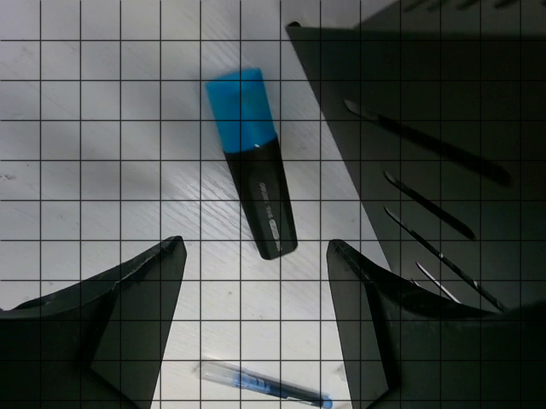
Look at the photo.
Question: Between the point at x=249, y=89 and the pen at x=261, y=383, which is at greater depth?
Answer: The pen at x=261, y=383.

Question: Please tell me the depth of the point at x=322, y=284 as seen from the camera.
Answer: 23.3 centimetres.

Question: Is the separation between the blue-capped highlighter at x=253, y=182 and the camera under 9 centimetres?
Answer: No.

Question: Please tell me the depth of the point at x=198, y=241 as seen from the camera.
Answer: 19.0 centimetres.

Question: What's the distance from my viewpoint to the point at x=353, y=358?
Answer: 10.4 centimetres.

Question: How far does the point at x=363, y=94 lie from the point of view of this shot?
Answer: 12.1 centimetres.

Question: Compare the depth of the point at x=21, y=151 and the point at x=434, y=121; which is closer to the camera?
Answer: The point at x=434, y=121.

